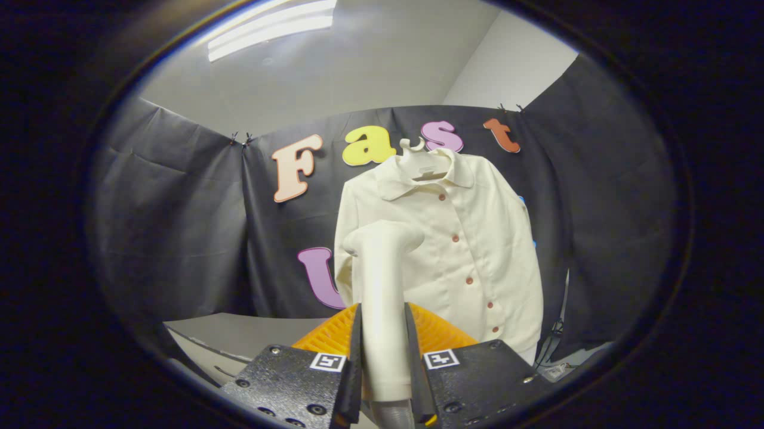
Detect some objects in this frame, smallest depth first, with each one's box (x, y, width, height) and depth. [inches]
cream button shirt: [334, 148, 209, 213]; 13.6 in
white clothes hanger: [398, 136, 53, 45]; 17.4 in
purple letter: [297, 247, 49, 62]; 27.9 in
black curtain: [242, 105, 326, 229]; 28.4 in
orange letter: [272, 135, 51, 68]; 29.7 in
yellow letter: [342, 126, 54, 40]; 31.9 in
purple letter: [421, 121, 42, 31]; 33.1 in
orange letter: [483, 119, 37, 34]; 34.5 in

